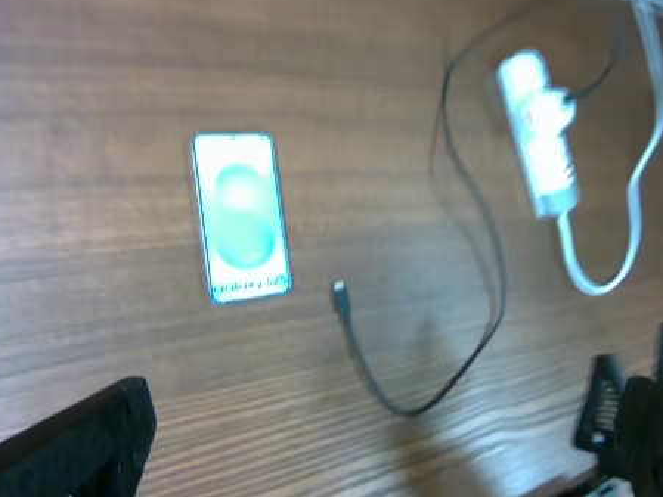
Would the phone seen at x=232, y=155 go between two walls 0.034 meters apart? -> no
Report the depth value at the phone seen at x=232, y=155. No need to be exact. -> 0.43 meters
Need the phone seen at x=232, y=155's length. No need to be exact. -> 0.15 meters
